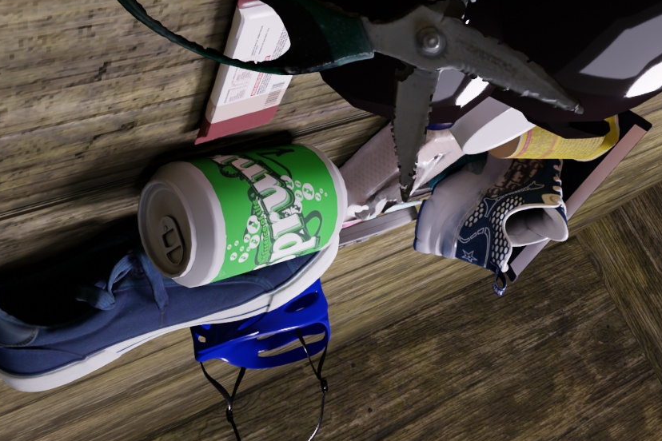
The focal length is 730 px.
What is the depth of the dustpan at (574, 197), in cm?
95.1
